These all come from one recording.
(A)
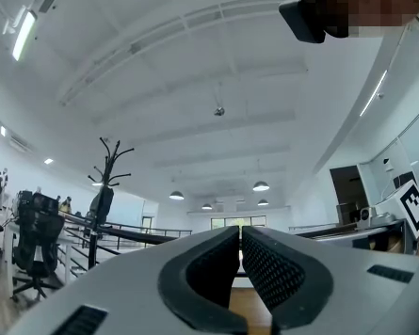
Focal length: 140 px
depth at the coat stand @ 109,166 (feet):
4
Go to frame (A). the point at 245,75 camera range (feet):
8
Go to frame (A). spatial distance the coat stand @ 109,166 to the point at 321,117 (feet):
11
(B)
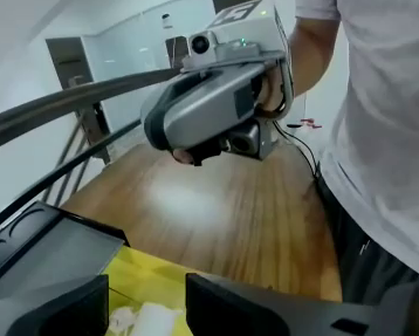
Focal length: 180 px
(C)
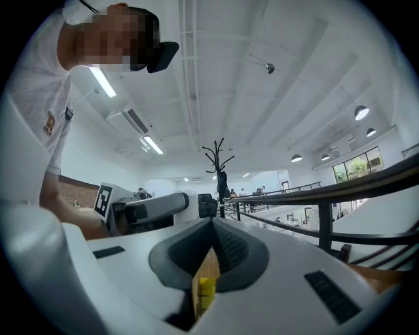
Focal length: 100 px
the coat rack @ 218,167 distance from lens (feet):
4
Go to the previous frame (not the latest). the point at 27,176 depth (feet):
5
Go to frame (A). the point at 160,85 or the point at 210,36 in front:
point at 210,36
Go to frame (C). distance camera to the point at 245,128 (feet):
13
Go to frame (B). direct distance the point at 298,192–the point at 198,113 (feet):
1
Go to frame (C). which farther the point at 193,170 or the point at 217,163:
point at 193,170
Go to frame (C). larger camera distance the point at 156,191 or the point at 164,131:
point at 156,191
